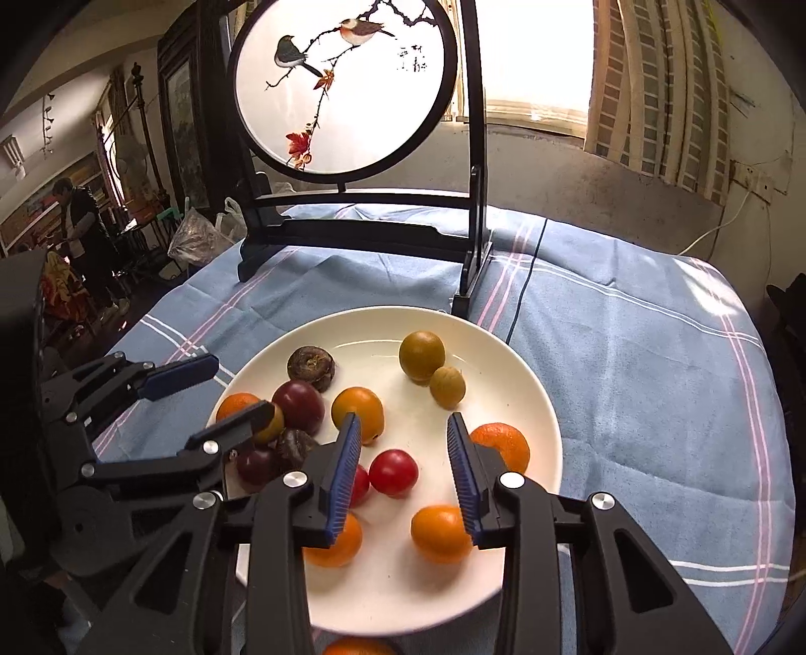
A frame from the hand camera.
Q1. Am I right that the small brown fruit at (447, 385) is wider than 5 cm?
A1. no

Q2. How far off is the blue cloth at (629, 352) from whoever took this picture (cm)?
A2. 25.8 cm

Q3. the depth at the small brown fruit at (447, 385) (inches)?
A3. 8.7 in

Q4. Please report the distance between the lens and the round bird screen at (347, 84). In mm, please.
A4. 248 mm

